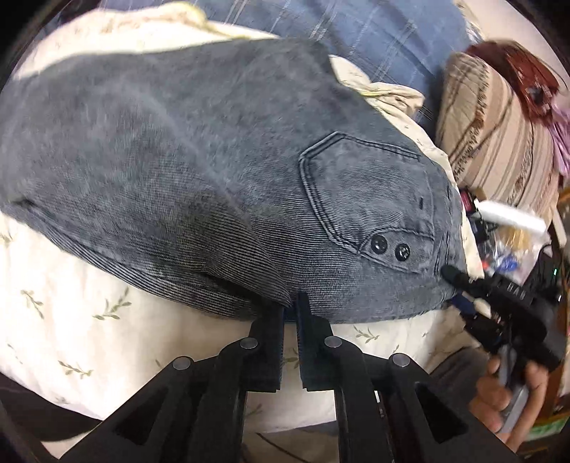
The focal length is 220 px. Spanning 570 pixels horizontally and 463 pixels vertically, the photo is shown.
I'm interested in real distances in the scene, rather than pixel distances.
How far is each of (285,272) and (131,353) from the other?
0.08 metres

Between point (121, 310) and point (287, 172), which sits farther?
point (287, 172)

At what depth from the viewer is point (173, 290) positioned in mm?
88

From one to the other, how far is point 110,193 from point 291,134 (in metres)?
0.11

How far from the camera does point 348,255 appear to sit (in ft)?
0.41

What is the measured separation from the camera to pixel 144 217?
87 millimetres

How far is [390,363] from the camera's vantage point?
0.06 m

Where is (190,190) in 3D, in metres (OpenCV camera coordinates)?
(-0.045, -0.024, 0.095)

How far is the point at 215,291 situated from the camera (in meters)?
0.10

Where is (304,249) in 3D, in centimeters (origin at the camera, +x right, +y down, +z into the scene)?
(0.9, 0.4, 11.8)

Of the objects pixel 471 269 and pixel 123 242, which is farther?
pixel 471 269

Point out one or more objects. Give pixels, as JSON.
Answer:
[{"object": "striped beige pillow", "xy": [499, 135]}, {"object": "cream leaf-print cloth", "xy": [71, 285]}]

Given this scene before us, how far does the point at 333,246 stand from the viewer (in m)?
0.12

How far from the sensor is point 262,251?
0.344ft

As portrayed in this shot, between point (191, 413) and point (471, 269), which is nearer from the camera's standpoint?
point (191, 413)

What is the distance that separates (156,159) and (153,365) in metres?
0.09

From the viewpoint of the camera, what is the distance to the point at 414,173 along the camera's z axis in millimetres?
144

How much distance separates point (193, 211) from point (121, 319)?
0.189 ft
